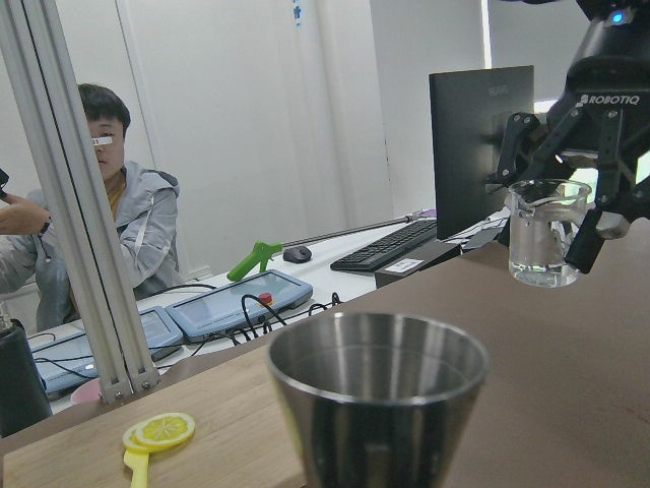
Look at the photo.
Along the camera's viewing axis, the spot at pixel <543, 167> is 13 inches out.
Between the spot at pixel <124, 395> and the spot at pixel <479, 93>, the one lying at greater depth is the spot at pixel <479, 93>.
Comparing the spot at pixel <445, 157> and the spot at pixel <550, 230>, the smaller distance from the camera belongs to the spot at pixel <550, 230>.
Comparing the spot at pixel <80, 186> and the spot at pixel <283, 98>, the more distant object is the spot at pixel <283, 98>.
The spot at pixel <445, 157> and the spot at pixel <124, 395> sit about 27 inches from each other.
